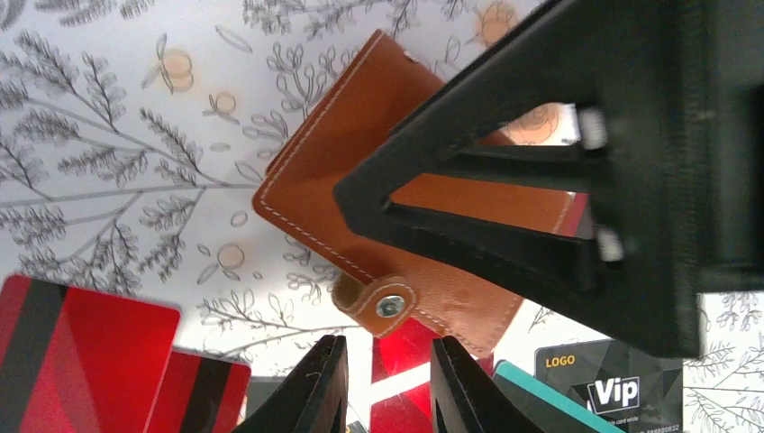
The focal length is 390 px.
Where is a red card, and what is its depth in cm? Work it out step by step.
Pixel: (205, 382)
Edge pixels: (159, 391), (241, 408)
Span in pixels = √((241 − 159)² + (408 − 391)²) = 84 px
Actual span ≈ 2.8 cm
Depth = focal length × actual span ÷ span in pixels = 390 × 2.8 ÷ 84 = 13.0 cm
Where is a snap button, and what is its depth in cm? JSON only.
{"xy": [391, 304], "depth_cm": 13.1}
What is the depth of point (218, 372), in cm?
14.0
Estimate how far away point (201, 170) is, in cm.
13.8
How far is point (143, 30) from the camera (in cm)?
13.2
